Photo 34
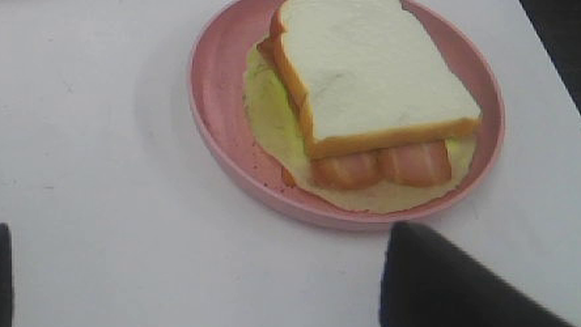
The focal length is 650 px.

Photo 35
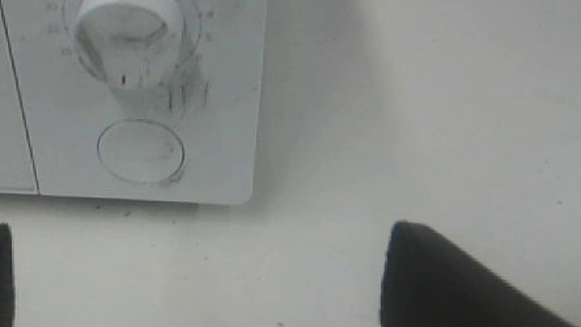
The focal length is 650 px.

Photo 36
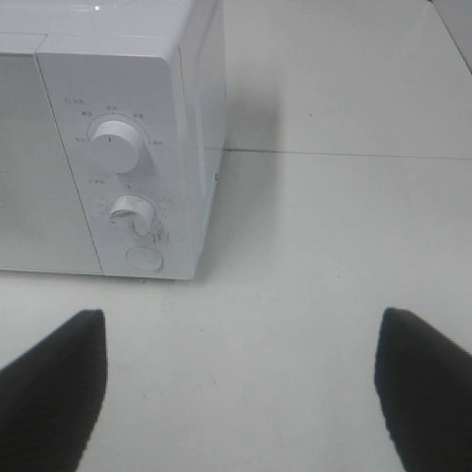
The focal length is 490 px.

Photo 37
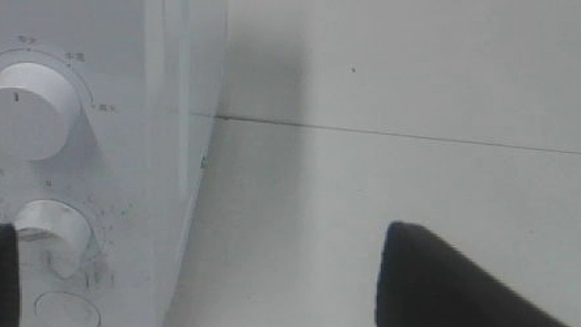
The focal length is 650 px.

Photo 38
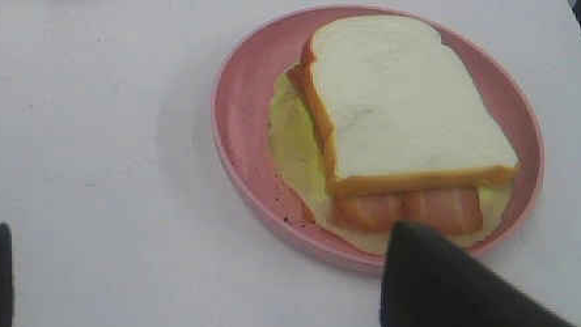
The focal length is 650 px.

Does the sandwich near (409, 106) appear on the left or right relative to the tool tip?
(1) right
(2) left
1
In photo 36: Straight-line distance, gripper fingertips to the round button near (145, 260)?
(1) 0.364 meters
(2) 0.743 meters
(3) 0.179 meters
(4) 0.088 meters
1
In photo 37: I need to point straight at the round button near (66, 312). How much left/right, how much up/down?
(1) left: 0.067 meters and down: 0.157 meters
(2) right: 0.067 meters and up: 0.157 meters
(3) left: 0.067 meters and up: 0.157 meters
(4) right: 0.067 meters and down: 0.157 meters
1
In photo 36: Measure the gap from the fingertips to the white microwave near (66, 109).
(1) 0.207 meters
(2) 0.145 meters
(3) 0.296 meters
3
